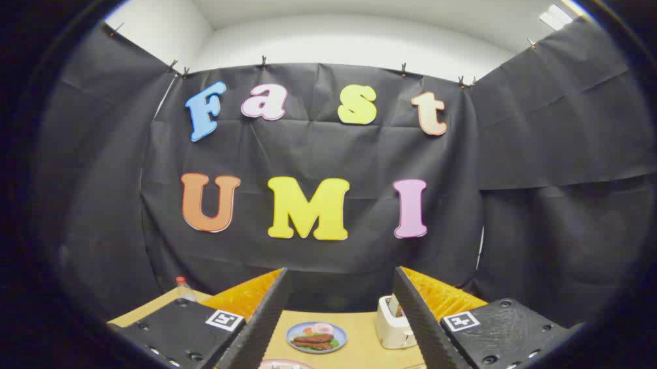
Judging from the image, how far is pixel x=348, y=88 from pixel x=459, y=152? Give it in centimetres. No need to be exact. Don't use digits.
seventy centimetres
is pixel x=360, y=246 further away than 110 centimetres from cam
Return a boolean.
false
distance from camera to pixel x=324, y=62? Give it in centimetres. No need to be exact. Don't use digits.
one hundred three centimetres
